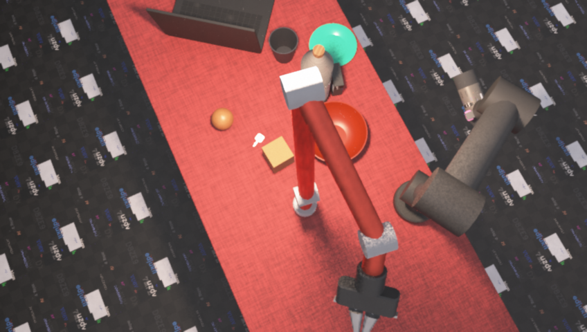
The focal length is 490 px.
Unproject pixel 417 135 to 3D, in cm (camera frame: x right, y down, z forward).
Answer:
(59.0, -14.6, 234.6)

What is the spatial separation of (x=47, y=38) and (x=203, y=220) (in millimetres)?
1607

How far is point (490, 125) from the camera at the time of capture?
106.8 cm

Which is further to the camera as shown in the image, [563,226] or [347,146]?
[563,226]

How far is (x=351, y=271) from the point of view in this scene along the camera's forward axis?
1.42 metres

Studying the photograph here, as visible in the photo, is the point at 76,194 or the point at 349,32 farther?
the point at 76,194

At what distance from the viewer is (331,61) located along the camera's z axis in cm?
130.4

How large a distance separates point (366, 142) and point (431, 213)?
58.0 cm

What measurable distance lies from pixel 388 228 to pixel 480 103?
0.49 meters

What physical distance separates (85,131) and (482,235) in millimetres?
1913

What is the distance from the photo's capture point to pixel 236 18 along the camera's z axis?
1589mm

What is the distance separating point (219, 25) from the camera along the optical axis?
54.62 inches

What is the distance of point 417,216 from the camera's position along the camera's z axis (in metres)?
1.42

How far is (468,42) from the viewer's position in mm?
2458

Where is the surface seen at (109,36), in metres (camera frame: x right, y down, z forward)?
(-0.921, -0.648, 2.464)

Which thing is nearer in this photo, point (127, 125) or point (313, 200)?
point (313, 200)

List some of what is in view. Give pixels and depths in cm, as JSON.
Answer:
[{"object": "box", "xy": [277, 154], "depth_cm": 141.4}, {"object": "cup", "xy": [283, 44], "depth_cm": 156.8}, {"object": "plate", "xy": [335, 41], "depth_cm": 158.0}]

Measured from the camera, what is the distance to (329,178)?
4.856 feet
